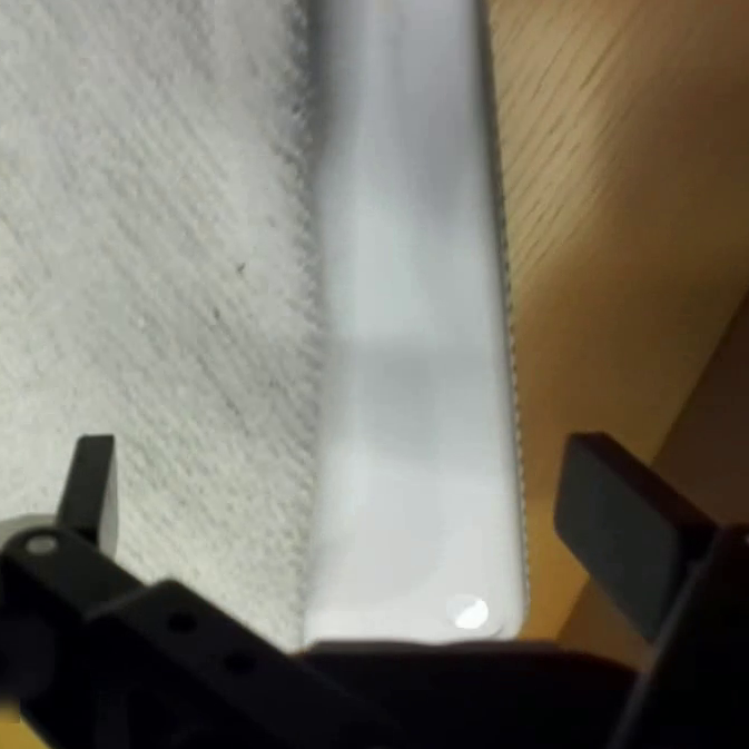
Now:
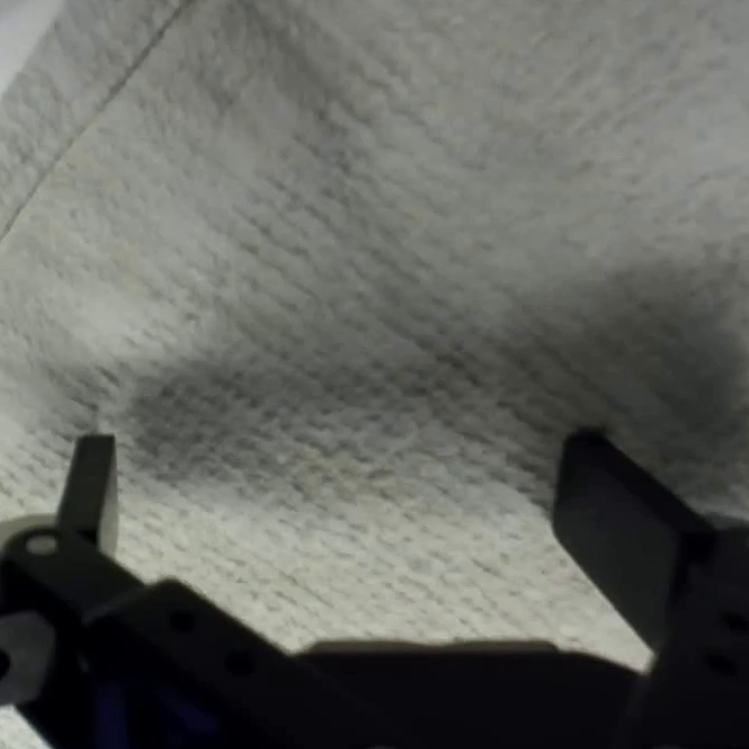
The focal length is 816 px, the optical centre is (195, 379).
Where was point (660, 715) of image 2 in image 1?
on the gripper
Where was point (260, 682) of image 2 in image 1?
on the gripper
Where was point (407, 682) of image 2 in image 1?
on the gripper
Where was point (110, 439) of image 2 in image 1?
on the gripper
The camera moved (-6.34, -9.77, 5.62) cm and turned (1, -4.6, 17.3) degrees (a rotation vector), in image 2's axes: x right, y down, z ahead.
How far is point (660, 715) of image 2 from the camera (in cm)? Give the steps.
Same point in image 1: it moves with the camera, so can't triangulate
Depth by eye ≈ 7.5 cm
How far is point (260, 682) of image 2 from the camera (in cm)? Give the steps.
Same point in image 1: it moves with the camera, so can't triangulate
Depth by eye ≈ 8.2 cm
